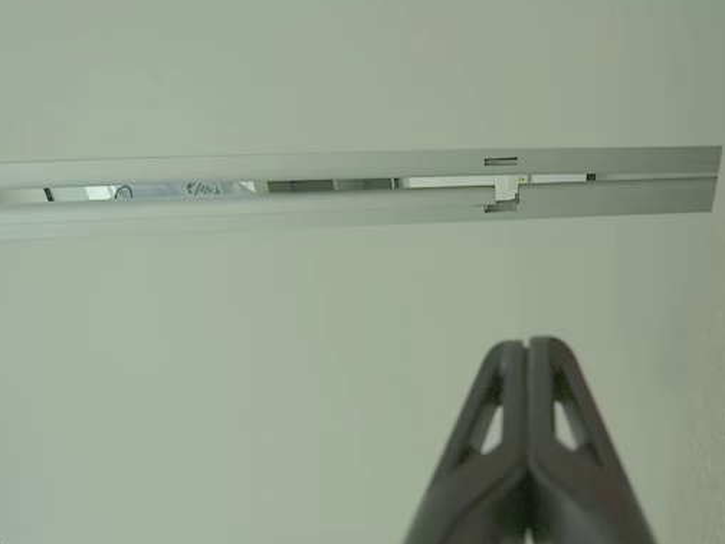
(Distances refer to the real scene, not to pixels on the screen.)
How far is it from the spot at pixel column 151, row 341 over to the spot at pixel column 127, row 357?

About 0.043 metres.

distance camera the spot at pixel column 450, row 291

About 0.842 metres.

please estimate depth for the spot at pixel column 659, row 203

About 0.745 metres.

